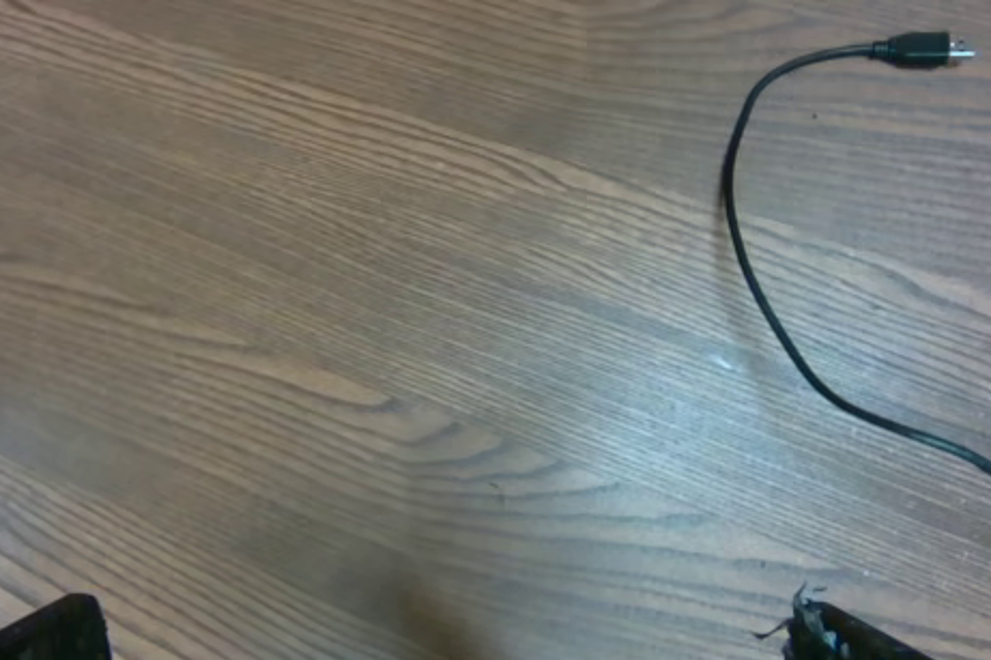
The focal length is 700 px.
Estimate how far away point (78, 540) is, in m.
0.419
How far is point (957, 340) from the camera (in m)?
0.362
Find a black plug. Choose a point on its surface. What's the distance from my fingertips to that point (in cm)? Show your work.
Where the fingertips would meet: pixel (445, 635), depth ≈ 9.5 cm
Black plug: pixel (914, 50), depth ≈ 37.6 cm
Ahead = object depth − fingertip depth = 37.6 − 9.5 = 28.1 cm
Right of the fingertips ≈ 25.3 cm
Down from the fingertips ≈ -21.8 cm
Straight-line distance = √(ahead² + right² + down²) = √(28.1² + 25.3² + (-21.8)²) = 43.6 cm
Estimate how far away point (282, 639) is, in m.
0.395
